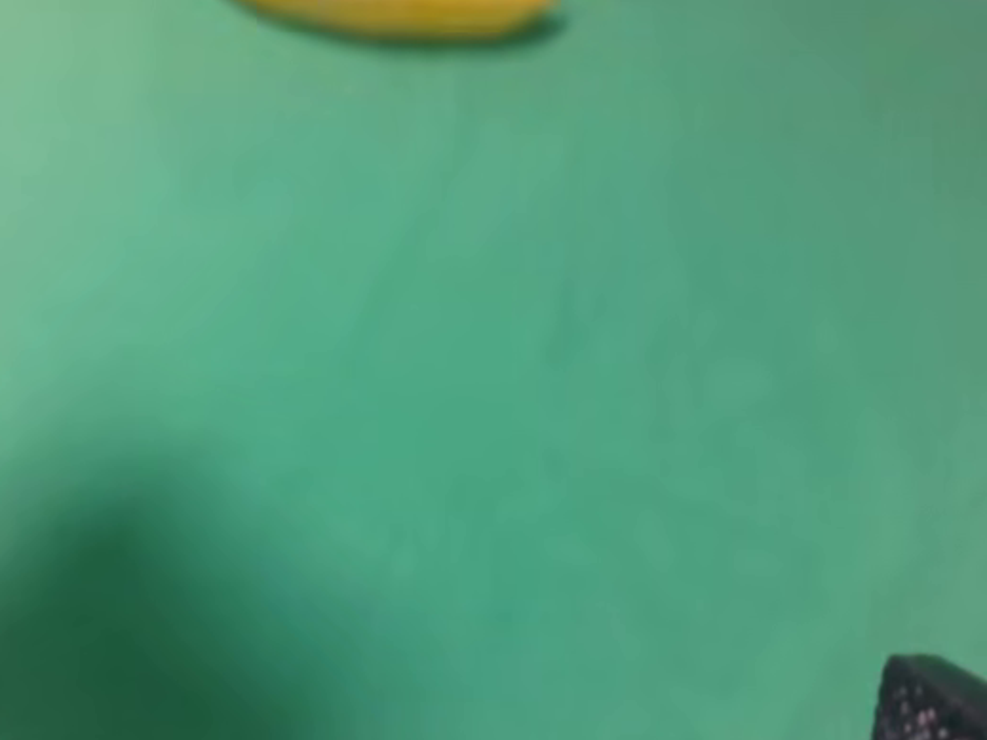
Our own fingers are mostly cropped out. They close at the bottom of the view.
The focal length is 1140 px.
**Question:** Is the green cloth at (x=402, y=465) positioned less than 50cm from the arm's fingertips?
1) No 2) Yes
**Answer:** 2)

